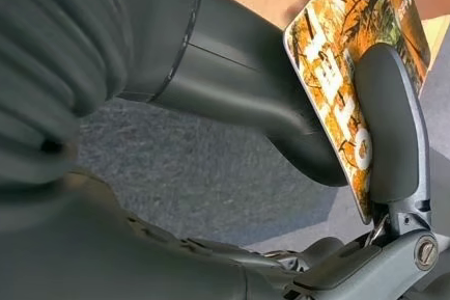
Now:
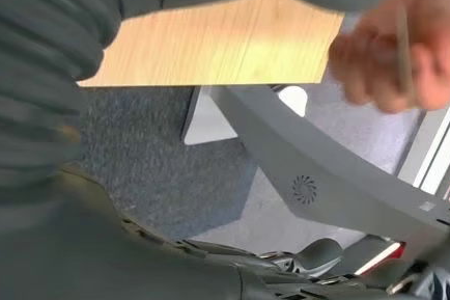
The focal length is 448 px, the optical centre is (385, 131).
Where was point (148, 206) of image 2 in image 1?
[242, 200]
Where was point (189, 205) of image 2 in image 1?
[278, 203]
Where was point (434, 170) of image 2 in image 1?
out of view
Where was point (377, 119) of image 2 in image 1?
out of view
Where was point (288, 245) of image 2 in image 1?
hidden
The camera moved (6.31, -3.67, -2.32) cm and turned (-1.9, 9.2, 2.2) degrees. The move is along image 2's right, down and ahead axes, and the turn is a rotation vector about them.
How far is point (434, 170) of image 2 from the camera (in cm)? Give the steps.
Same point in image 1: out of view, so can't triangulate
Depth by eye: about 419.6 cm
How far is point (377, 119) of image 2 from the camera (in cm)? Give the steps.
Same point in image 1: out of view, so can't triangulate
Depth by eye: about 299.8 cm
